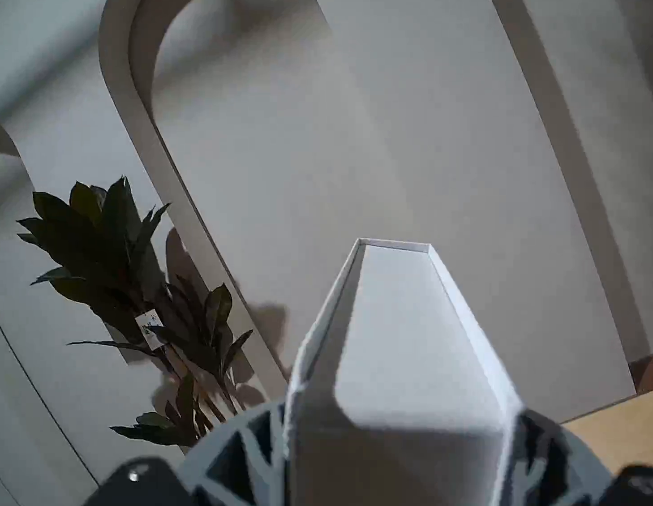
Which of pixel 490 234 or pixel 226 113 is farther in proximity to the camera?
pixel 226 113

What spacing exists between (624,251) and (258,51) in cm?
157.3

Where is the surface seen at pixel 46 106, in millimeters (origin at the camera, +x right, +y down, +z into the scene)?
(-1070, -554, 1638)

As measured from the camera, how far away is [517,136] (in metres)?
1.31

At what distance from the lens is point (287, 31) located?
159.5 cm

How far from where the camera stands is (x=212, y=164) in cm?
175.6

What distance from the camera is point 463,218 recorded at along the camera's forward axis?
139.9cm

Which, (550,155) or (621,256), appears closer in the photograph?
(550,155)

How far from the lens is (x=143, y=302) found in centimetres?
156.5

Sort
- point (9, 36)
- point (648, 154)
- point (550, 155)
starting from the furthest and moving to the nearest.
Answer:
point (9, 36) → point (648, 154) → point (550, 155)

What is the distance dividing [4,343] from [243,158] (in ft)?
5.17

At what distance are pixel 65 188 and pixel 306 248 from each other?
943 millimetres

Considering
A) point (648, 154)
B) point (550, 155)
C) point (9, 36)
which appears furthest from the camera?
point (9, 36)

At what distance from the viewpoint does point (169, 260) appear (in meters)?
1.65

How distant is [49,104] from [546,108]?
1838 mm

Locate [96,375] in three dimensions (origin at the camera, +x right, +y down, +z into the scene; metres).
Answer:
(-1.099, 0.568, 2.066)

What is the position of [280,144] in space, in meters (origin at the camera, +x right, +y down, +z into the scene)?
(-0.181, -0.409, 1.684)

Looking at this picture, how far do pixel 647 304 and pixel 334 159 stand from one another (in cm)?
135.2

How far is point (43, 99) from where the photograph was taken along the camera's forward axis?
1636 millimetres

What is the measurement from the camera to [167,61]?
1.71 m

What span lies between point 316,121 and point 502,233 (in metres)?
0.79

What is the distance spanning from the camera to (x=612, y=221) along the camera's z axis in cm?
147.0

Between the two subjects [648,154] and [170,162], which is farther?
[170,162]
